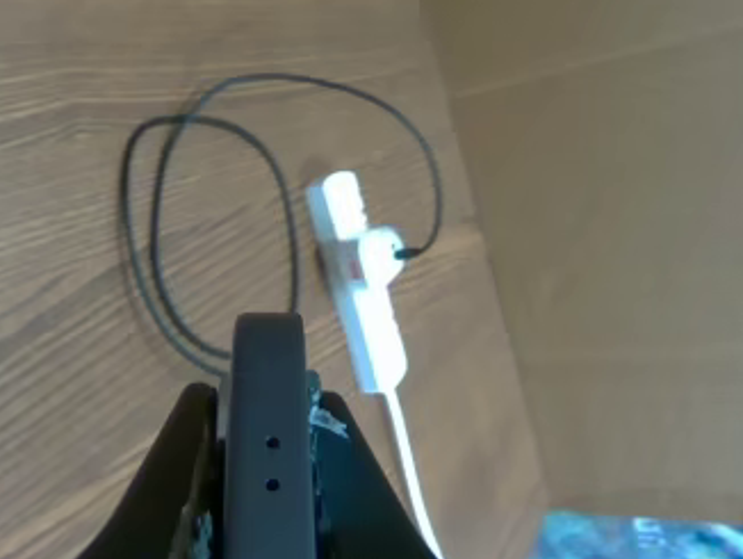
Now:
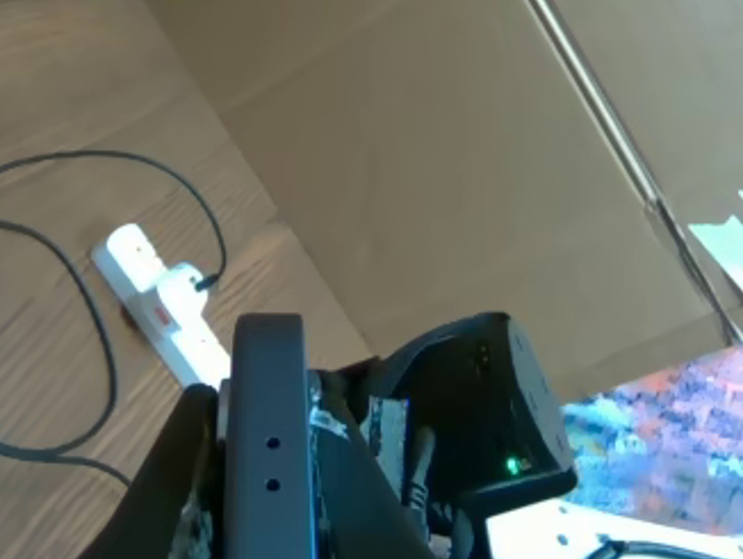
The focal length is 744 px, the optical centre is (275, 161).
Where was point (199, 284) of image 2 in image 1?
[398, 252]
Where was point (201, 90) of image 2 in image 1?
[440, 69]
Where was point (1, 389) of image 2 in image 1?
[200, 278]
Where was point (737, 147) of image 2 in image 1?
out of view
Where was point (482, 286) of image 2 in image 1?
[669, 365]
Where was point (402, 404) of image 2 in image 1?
moved
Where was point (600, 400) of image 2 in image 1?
out of view
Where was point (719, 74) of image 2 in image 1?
out of view
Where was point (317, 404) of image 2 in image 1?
on the gripper
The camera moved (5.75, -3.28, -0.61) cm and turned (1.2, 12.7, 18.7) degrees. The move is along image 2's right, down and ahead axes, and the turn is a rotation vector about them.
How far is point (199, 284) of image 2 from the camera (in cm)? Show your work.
Match in image 1: (398, 252)
Lens distortion: small
With the camera's turn undone = (398, 252) rotated by (-1.2, -12.7, -18.7) degrees = (260, 249)
Disparity in x = 260 - 199 = 61 px
Pixels from centre = 260 - 275 = -15 px
Depth = (focal length × move right - pixels from centre × move ahead) / disparity = (744 × 5.75 - (-15) × (-0.61)) / 61 = (4278 - 9.15) / 61 = 4268.85 / 61 = 70.0 cm
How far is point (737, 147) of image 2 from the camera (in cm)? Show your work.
Match in image 1: out of view, so can't triangulate
Depth by eye ≈ 88.4 cm
